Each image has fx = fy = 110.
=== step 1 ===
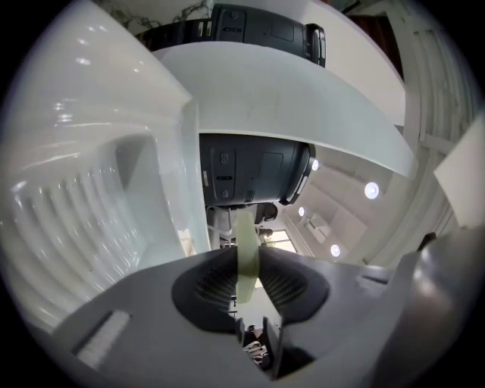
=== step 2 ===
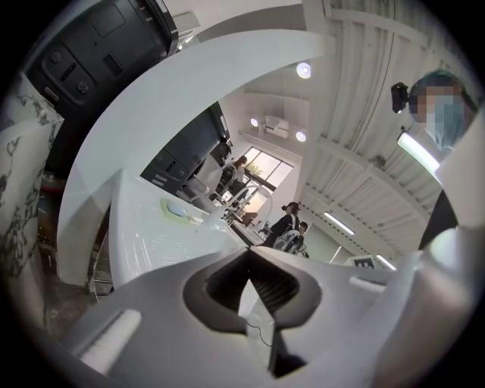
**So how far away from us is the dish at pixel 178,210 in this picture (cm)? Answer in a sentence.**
The range from the camera to the dish at pixel 178,210 is 38.1 cm.

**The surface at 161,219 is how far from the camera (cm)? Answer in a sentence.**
In camera coordinates, the surface at 161,219 has a depth of 31.7 cm.

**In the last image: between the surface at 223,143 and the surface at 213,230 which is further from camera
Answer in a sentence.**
Between the surface at 223,143 and the surface at 213,230, the more distant from the lens is the surface at 223,143.

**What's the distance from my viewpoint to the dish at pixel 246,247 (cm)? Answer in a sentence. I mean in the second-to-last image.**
The camera sees the dish at pixel 246,247 at a depth of 10.7 cm.

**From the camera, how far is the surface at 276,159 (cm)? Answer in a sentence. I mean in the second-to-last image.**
The surface at 276,159 sits 57.4 cm from the camera.

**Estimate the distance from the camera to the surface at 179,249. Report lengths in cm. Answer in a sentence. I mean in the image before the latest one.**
The surface at 179,249 is at a depth of 19.7 cm.

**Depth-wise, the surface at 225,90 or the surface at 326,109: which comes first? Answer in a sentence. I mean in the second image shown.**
Comparing the surface at 225,90 and the surface at 326,109, the smaller distance from the camera belongs to the surface at 225,90.

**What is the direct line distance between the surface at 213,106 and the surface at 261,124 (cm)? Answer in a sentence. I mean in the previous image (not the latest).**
The distance of the surface at 213,106 from the surface at 261,124 is about 10.6 cm.

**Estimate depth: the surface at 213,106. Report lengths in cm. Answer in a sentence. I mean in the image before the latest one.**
Relative to the camera, the surface at 213,106 sits at a depth of 19.3 cm.

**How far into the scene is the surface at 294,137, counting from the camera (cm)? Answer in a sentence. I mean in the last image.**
The distance between the lens and the surface at 294,137 is 500.7 cm.

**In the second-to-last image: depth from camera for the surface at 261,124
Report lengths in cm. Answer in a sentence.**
Measured from the camera, the surface at 261,124 is 22.3 cm away.

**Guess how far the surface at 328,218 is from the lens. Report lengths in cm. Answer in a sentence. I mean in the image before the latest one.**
The z-distance from the camera to the surface at 328,218 is 449.6 cm.

